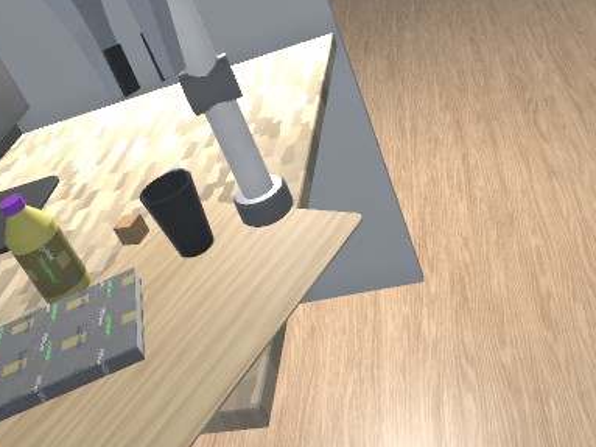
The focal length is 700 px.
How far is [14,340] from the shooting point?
798 mm

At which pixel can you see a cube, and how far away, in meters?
(131, 229), 0.907 meters

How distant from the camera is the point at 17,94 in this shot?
50.38 inches

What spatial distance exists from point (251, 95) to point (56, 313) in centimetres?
55.6

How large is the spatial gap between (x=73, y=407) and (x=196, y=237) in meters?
0.24

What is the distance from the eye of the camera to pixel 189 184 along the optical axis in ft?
2.63

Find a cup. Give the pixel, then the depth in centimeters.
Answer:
(179, 212), 80.3 centimeters

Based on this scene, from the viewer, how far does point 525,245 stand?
64.19 inches

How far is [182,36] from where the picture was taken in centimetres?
72.8

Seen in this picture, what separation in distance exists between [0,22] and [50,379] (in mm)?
939

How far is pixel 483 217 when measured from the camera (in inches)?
69.35

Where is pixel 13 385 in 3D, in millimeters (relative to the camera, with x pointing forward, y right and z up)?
(727, -305, -174)

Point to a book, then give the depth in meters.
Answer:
(50,354), 0.750 meters

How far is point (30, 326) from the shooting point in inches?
31.94

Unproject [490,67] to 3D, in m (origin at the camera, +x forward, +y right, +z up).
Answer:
(2.380, 0.633, 0.515)

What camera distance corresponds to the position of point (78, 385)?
71.5cm
